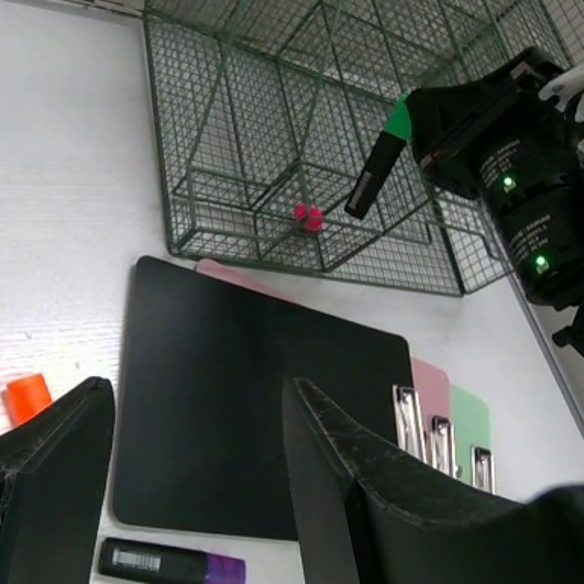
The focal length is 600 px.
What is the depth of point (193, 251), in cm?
52.7
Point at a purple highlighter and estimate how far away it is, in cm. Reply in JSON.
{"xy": [170, 566], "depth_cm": 39.0}
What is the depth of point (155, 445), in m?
0.43
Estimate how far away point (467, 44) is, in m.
0.74
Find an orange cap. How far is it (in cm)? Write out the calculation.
Location: (28, 395)
Edge pixels: (7, 406), (47, 390)
Size in pixels = √((47 − 7)² + (406 − 390)²) = 43 px
Real size ≈ 2.7 cm
Distance from the camera = focal length × real size / size in pixels = 600 × 2.7 / 43 = 37.7 cm
